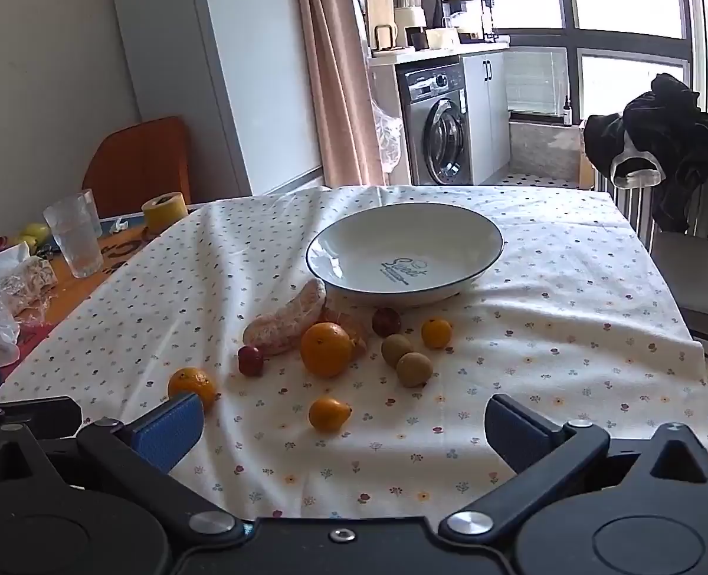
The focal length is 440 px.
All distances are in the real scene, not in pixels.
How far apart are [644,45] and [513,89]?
1.03 m

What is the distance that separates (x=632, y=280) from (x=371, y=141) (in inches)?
50.34

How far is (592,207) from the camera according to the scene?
56.6cm

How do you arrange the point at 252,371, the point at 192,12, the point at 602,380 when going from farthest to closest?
1. the point at 192,12
2. the point at 252,371
3. the point at 602,380

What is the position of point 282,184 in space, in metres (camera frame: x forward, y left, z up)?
(1.370, 0.226, 0.331)

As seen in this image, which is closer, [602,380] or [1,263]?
[602,380]

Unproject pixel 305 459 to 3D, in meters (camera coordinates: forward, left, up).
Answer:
(0.288, 0.033, -0.119)

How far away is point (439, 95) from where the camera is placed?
6.447ft

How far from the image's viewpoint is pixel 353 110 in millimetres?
1459

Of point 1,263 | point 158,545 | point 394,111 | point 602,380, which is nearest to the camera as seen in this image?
point 158,545

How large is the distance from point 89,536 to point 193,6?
1.34 meters

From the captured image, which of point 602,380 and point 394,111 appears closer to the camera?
point 602,380

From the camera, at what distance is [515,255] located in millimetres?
482

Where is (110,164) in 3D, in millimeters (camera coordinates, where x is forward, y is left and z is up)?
(1310, 836, 426)

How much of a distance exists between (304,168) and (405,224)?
3.217 ft

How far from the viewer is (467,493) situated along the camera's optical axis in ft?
0.81

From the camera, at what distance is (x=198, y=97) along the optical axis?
118.5 centimetres

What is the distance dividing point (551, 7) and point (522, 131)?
3.036 feet

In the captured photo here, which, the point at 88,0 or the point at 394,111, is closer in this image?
the point at 88,0

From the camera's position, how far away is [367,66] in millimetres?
1445

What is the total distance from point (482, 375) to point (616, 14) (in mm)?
2852

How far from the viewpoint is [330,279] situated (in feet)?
1.49

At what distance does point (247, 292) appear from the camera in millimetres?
494
